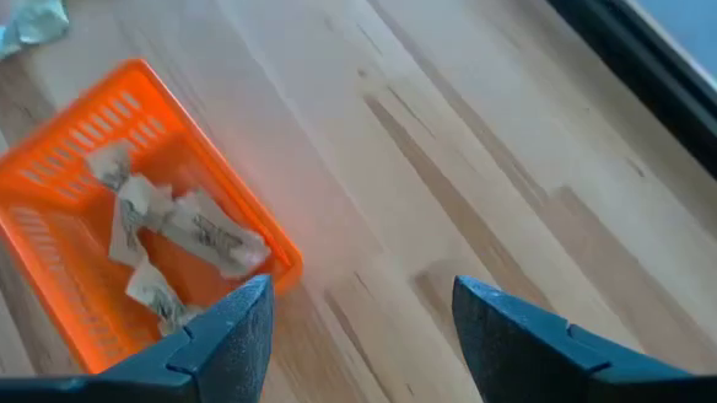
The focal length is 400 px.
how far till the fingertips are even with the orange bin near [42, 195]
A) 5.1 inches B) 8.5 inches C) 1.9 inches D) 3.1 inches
A)
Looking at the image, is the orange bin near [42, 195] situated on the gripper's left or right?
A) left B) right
A)
